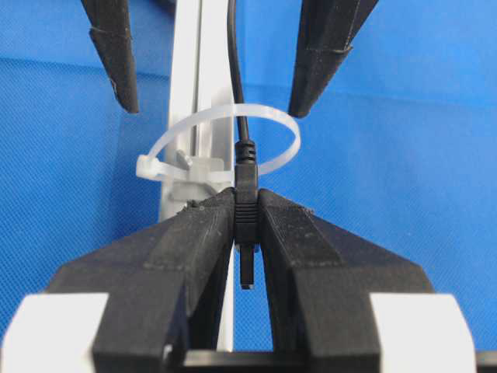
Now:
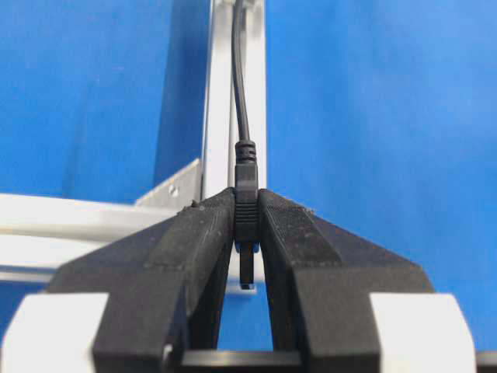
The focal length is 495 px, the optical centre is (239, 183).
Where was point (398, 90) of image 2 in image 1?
[437, 280]
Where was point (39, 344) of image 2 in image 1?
on the gripper
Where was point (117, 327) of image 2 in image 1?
on the gripper
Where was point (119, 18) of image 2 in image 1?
[38, 207]
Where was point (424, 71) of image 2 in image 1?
[470, 241]
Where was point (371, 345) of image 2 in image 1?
on the gripper
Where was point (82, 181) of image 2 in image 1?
out of view
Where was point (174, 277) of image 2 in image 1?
on the gripper
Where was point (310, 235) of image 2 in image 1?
on the gripper
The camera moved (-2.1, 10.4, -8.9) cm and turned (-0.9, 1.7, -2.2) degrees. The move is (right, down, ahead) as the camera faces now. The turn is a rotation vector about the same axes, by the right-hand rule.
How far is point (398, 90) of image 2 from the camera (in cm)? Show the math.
Match in image 1: (437, 280)
Lens distortion: small
Without the rotation = (437, 280) rotated by (0.9, -1.7, 2.2) degrees = (416, 278)
Parallax in y = 278 - 90 = 188 px
Pixels from centre = 278 - 183 = 95 px
Depth = (focal length × move down - pixels from centre × move ahead) / parallax = (495 × 10.4 - 95 × (-8.9)) / 188 = (5148 - (-845.5)) / 188 = 5993.5 / 188 = 31.9 cm
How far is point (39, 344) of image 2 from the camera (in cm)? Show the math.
Match in image 1: it moves with the camera, so can't triangulate
Estimated depth ≈ 6.2 cm
